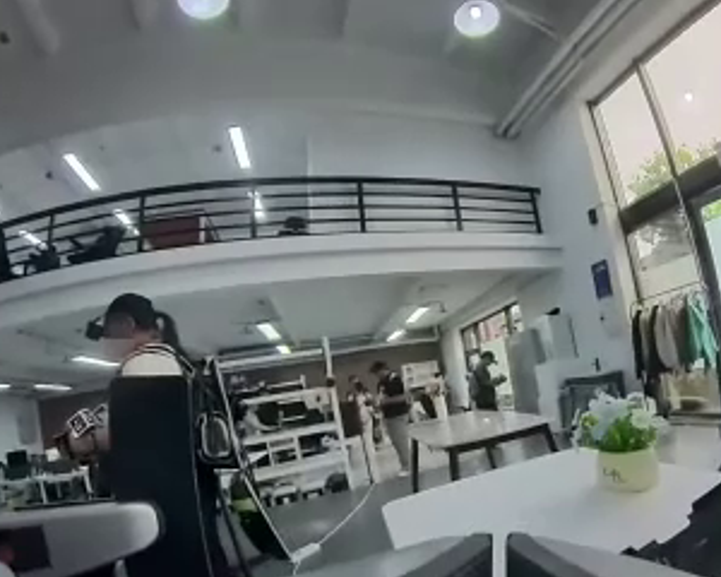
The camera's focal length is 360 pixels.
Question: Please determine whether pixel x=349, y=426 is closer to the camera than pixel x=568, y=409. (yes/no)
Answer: no

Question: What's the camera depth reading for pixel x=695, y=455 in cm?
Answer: 181 centimetres

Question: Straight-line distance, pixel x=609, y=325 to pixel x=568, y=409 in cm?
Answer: 120 centimetres

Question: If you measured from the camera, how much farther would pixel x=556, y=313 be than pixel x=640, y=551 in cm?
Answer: 419 centimetres

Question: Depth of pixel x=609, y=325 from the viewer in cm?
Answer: 354 centimetres

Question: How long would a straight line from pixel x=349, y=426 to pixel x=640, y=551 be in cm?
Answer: 459 centimetres

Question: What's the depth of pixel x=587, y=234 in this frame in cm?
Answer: 395 centimetres

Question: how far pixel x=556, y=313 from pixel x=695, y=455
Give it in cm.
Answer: 281 centimetres

